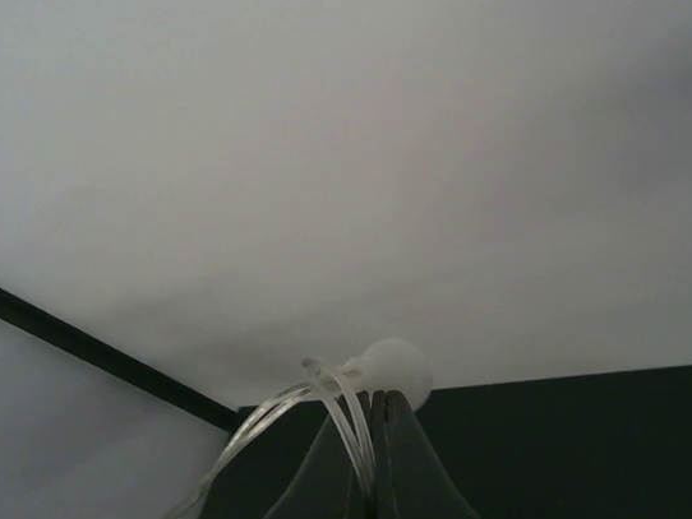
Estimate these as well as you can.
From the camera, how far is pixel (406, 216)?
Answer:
Roughly 36.6 centimetres.
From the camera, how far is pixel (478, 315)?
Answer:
Roughly 45.5 centimetres.
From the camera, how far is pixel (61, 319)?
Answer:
Roughly 72.8 centimetres.
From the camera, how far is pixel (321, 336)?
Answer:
Roughly 56.6 centimetres.
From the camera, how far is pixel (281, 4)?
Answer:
Roughly 25.4 centimetres.
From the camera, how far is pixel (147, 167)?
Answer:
Roughly 39.0 centimetres.
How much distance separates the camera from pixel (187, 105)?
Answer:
Roughly 32.6 centimetres.
